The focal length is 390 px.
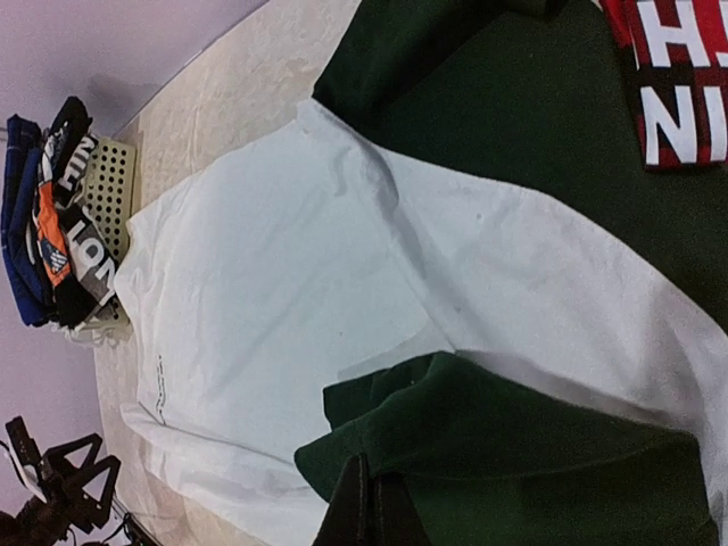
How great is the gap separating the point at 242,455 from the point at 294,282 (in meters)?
0.174

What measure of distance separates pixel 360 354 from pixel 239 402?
0.146 m

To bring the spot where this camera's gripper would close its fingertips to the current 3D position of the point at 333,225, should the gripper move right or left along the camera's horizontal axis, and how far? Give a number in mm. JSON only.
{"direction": "left", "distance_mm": 23}

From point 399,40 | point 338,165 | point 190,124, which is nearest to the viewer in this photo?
point 399,40

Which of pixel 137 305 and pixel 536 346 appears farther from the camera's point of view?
pixel 137 305

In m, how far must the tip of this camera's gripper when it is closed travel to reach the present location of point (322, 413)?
0.180

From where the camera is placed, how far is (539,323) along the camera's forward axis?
18.3 cm

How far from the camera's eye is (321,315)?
0.267 meters

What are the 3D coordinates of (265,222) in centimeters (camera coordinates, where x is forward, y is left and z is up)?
(30.6, 8.1, 4.0)

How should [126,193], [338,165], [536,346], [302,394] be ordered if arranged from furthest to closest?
[126,193]
[302,394]
[338,165]
[536,346]

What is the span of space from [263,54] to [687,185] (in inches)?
14.08

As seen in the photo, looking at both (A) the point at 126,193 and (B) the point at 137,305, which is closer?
(B) the point at 137,305

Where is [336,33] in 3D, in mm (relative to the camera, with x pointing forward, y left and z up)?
(272, 24, 191)

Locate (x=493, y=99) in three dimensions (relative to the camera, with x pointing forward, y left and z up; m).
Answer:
(0.196, -0.072, 0.097)

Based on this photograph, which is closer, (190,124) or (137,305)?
(190,124)

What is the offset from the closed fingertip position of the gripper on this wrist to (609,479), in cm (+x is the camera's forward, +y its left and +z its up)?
(4.3, -11.0, -4.3)

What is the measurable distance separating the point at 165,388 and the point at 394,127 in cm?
39.0

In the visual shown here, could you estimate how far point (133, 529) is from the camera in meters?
0.516

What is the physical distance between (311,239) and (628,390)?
8.75 inches

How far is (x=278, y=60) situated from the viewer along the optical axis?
31.2 centimetres

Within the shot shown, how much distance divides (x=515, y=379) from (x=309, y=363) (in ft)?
0.477

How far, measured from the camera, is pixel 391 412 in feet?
0.538

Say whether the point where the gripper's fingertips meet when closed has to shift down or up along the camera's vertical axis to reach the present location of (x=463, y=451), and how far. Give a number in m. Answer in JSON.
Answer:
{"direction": "down", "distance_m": 0.028}

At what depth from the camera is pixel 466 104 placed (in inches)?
8.10

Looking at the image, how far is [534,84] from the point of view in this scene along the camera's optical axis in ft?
0.593

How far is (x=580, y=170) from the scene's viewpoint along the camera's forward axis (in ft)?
0.552

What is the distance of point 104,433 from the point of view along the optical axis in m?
0.604
